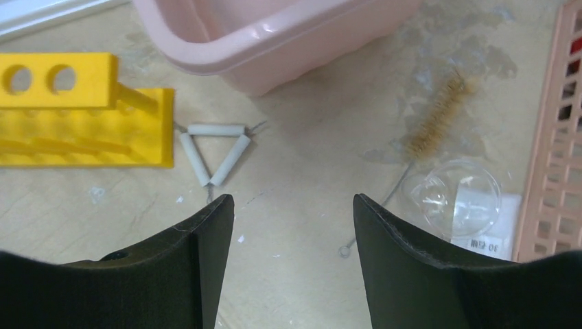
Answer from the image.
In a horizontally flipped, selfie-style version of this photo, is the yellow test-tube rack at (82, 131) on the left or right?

right

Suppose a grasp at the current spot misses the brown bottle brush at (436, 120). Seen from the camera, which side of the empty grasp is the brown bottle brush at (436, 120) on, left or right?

right

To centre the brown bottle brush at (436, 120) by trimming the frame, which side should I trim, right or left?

left

